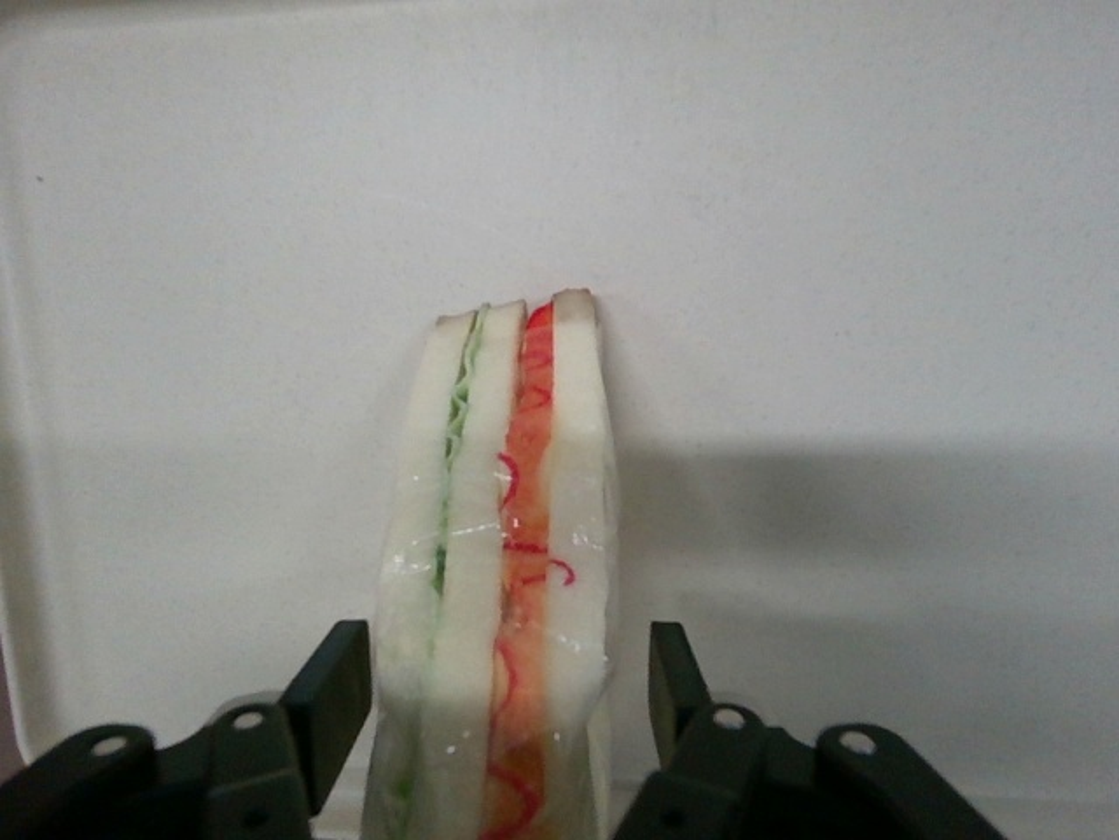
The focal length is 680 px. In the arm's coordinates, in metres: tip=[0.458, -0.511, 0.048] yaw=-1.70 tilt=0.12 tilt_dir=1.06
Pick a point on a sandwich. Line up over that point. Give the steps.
Sandwich: pixel (502, 613)
Where the gripper would land: (514, 646)
Offset right in the image ≈ 0.003 m
Offset up in the image ≈ 0.018 m
Image right, in the arm's axes = (cos(yaw), sin(yaw)) = (cos(-1.70), sin(-1.70)) = (-0.129, -0.992)
Image up, in the arm's axes = (-sin(yaw), cos(yaw)) = (0.992, -0.129)
Move = offset right · image right + offset up · image up = 0.003 · (-0.129, -0.992) + 0.018 · (0.992, -0.129) = (0.017, -0.005) m
Goal = tip + move = (0.458, -0.511) + (0.017, -0.005) = (0.475, -0.516) m
Length of the move = √(0.017² + (-0.005)²) = 0.018 m
Lined up before the move (within 0.02 m)? 0.018 < 0.02, so yes
